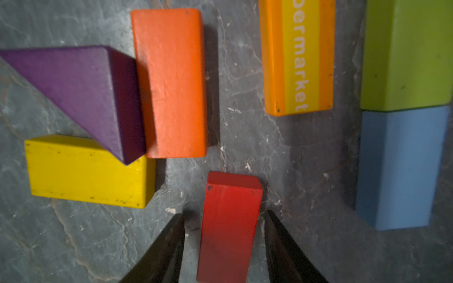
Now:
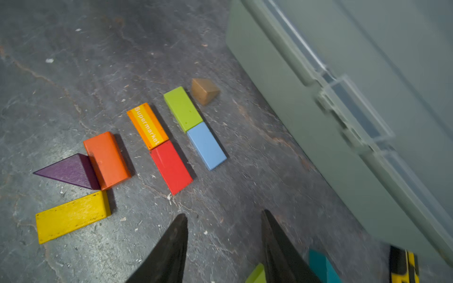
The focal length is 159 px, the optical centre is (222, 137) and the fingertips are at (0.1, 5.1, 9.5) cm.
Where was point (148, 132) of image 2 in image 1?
[296, 65]
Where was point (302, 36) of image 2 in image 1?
out of view
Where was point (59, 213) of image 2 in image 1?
[65, 161]
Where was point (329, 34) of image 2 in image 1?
out of view
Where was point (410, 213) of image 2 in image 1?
out of view
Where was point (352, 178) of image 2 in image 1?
out of view
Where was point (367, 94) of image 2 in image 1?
out of view
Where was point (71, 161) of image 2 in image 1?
[91, 62]
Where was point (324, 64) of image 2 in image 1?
out of view
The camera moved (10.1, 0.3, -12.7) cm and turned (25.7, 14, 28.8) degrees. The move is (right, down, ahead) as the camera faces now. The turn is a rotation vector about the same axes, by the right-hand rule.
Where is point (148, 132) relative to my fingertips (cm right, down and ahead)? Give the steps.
In image 1: (296, 65)
Lens distortion: small
Corrected for the turn = (296, 65) rotated by (-25.7, -14, -28.8) degrees = (228, 127)
Parallax in x = 228 − 148 = 80 px
Pixels from centre = 228 − 222 = 6 px
Depth = (focal length × move right − pixels from centre × move ahead) / parallax = (159 × 10.1 − 6 × (-12.7)) / 80 = (1605.9 − (-76.2)) / 80 = 1682.1 / 80 = 21.0 cm
Right of the camera = (x − centre x) × depth / focal length = (148 − 222) × 21.0 / 159 = -9.8 cm
Down from the camera = (y − centre y) × depth / focal length = (132 − 137) × 21.0 / 159 = -0.7 cm
Offset = (right, down, depth) − fingertips = (-9.8, -0.7, 21.0) − (0.1, 5.1, 9.5) = (-9.9, -5.8, 11.5) cm
Is that point where the fingertips would close? no
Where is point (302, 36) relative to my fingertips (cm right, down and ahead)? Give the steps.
In image 1: out of view, so can't triangulate
Depth by eye ≈ 18.2 cm
Right of the camera ≈ 9.2 cm
Down from the camera ≈ -10.8 cm
Offset = (right, down, depth) − fingertips = (9.2, -10.8, 18.2) − (0.1, 5.1, 9.5) = (9.1, -15.9, 8.7) cm
Is that point where the fingertips would close? no
